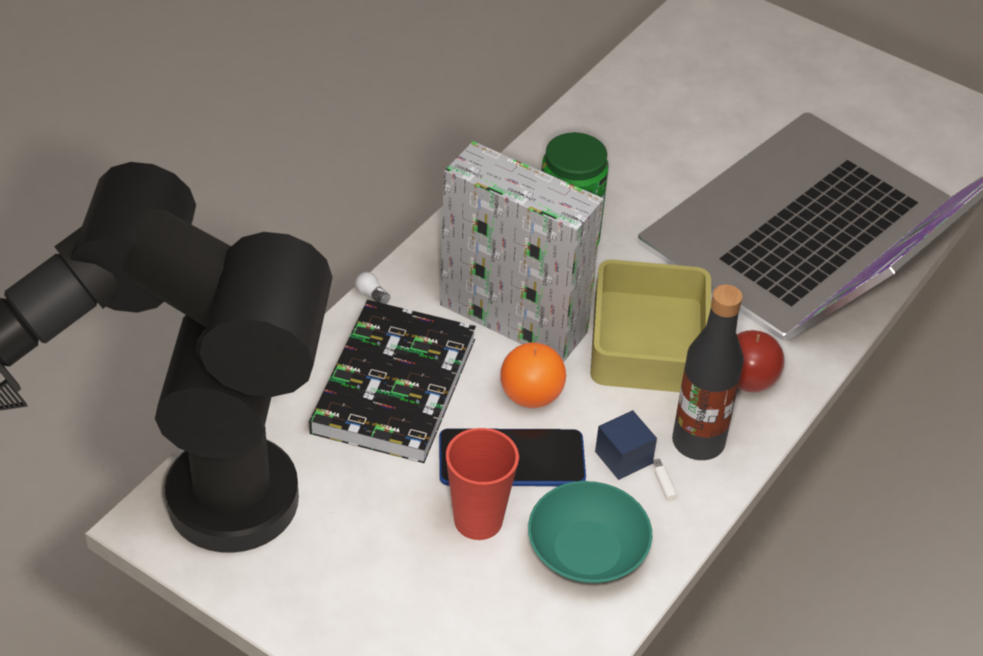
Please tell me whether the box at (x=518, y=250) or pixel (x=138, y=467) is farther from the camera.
Pixel (x=138, y=467)

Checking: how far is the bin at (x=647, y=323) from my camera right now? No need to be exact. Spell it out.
Two hundred nine centimetres

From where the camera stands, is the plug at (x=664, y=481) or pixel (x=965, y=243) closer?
The plug at (x=664, y=481)

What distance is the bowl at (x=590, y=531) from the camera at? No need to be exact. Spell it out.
One hundred eighty-eight centimetres

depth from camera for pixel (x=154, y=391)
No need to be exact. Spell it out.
Two hundred ninety-six centimetres

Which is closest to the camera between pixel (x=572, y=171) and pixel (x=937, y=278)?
Pixel (x=572, y=171)

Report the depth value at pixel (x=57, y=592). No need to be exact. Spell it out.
Two hundred sixty-eight centimetres

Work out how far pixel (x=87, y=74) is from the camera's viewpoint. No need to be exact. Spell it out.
Three hundred fifty-two centimetres

